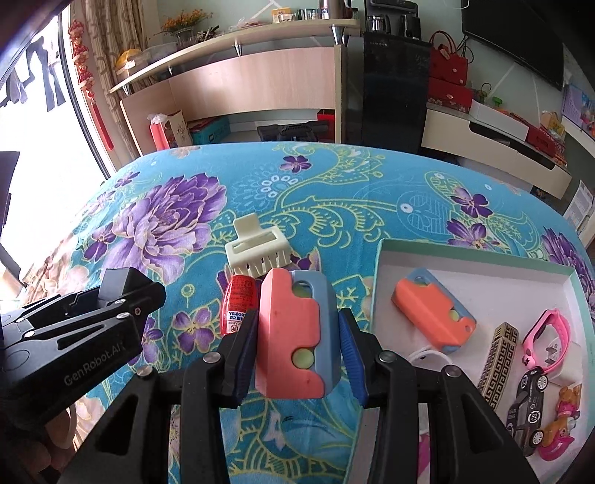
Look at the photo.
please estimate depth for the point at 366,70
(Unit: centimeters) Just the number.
76.8
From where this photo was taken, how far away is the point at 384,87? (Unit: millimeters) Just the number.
809
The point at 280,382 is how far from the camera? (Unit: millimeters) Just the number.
93
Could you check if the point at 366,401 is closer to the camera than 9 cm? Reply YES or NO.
YES
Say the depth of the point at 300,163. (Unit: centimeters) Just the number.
29.4
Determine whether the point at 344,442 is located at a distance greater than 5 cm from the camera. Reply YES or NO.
YES
